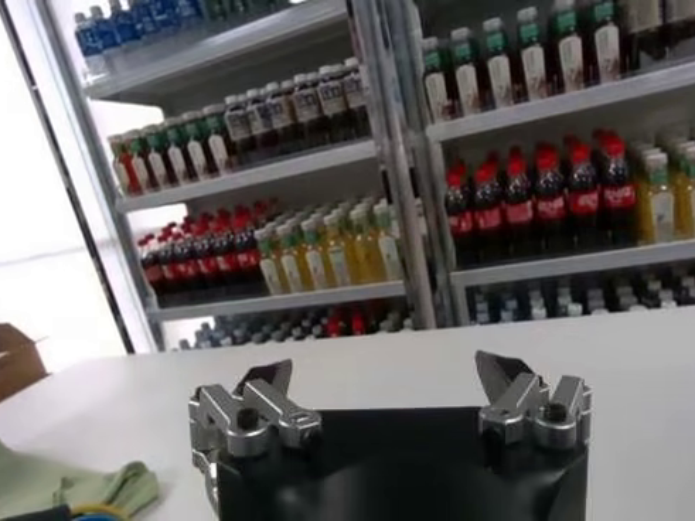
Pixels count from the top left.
Looking at this photo, is point (24, 292) or point (309, 105) farther from where the picture was taken?
That's point (24, 292).
Is the camera closer to point (79, 279) than to point (135, 156)?
Nope
what is distance of point (254, 118) to the camera
That's 1.15m.
Distance of point (355, 265) from the lens?
1.20m.
Tell me the distance from the viewpoint to point (136, 155).
Around 1.30m.
